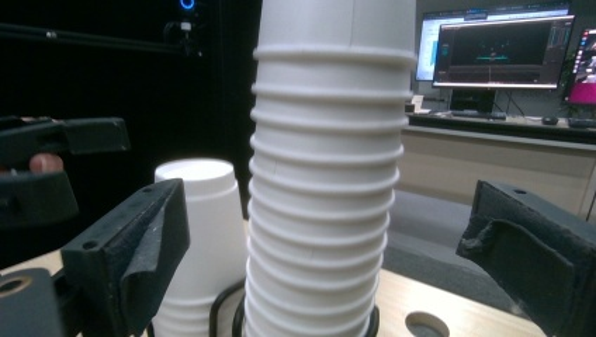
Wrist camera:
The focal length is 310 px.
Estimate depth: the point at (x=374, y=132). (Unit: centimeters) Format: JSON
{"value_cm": 14.0}
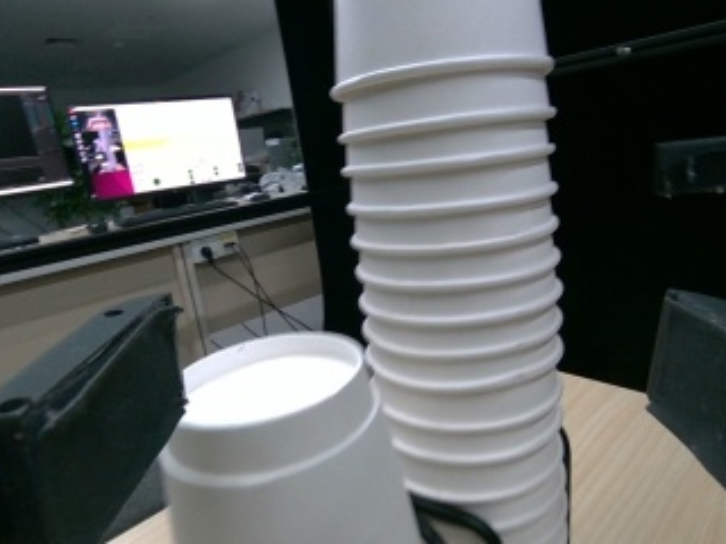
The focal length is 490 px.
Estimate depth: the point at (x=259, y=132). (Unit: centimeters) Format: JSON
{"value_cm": 501.2}
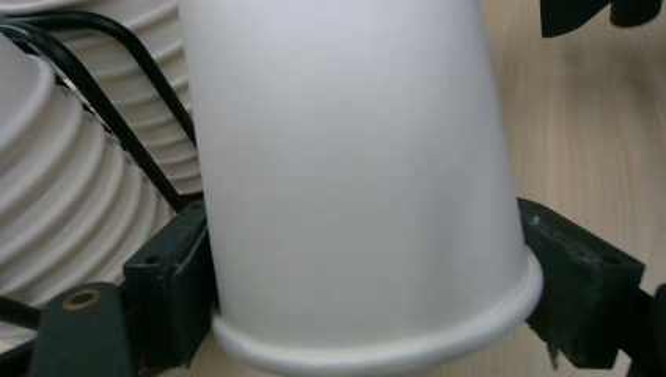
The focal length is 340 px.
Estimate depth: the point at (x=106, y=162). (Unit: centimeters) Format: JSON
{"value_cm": 13.0}
